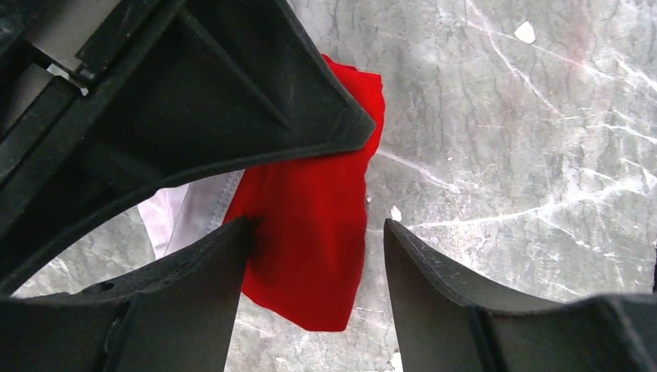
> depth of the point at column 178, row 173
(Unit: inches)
The camera is 3.8 inches from the point at column 178, row 173.
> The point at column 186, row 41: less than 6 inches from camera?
Yes
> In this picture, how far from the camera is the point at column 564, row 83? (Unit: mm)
Its depth is about 167 millimetres.
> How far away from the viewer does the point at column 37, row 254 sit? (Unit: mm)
Close to 76 millimetres.
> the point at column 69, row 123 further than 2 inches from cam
Yes
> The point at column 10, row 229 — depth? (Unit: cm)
It's roughly 7.1 centimetres from the lens.
